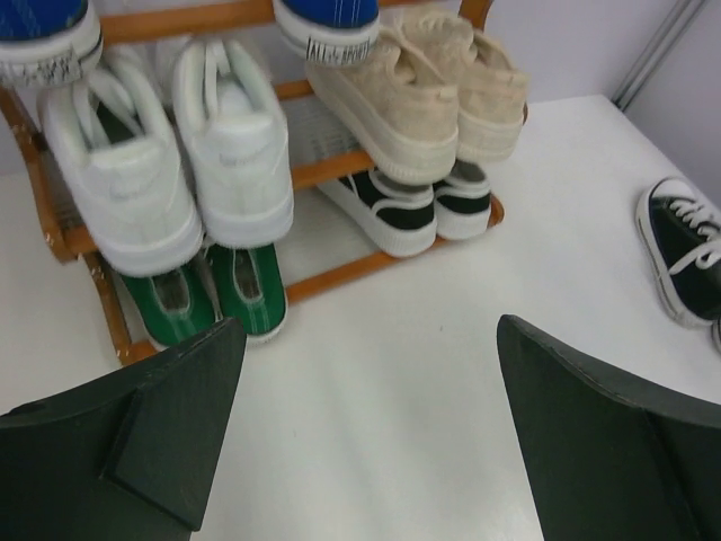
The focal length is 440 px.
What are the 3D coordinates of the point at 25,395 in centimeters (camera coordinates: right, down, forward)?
(-32.6, 11.9, 41.7)

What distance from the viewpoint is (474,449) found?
1.468 feet

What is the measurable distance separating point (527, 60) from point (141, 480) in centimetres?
80.6

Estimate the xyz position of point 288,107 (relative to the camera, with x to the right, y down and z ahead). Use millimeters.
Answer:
(-83, -176, 472)

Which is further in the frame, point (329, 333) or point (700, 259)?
point (700, 259)

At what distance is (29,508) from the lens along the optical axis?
2.40 inches

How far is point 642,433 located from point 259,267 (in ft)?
1.306

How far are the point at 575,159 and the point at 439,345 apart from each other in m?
0.441

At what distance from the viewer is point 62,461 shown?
63 millimetres

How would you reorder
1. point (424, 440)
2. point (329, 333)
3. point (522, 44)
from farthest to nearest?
point (522, 44)
point (329, 333)
point (424, 440)

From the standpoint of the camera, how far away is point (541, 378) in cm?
10.9

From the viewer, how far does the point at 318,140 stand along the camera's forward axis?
17.81 inches

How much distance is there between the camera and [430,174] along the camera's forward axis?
1.346 feet

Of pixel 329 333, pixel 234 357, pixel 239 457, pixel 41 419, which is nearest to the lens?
pixel 41 419

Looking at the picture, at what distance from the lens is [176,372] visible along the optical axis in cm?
9.9

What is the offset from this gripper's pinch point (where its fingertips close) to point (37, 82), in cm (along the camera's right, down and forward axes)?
(-17.3, -11.8, 7.9)

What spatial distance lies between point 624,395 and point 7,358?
1.770ft

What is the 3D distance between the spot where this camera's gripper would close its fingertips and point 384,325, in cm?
36.5

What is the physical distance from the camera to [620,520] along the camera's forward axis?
7.6 centimetres

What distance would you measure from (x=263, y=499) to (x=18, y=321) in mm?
316

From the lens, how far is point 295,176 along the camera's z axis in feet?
1.331

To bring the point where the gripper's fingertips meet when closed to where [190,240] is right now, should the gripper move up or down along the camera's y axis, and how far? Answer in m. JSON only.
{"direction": "up", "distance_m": 0.042}

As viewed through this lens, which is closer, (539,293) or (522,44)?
(539,293)

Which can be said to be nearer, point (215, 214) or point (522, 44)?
point (215, 214)

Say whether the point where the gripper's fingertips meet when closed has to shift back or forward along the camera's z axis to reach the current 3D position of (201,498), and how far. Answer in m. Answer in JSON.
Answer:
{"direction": "back", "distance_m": 0.036}

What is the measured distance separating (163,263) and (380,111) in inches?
8.89

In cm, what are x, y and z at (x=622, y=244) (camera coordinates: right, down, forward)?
(37.4, -4.0, 63.7)
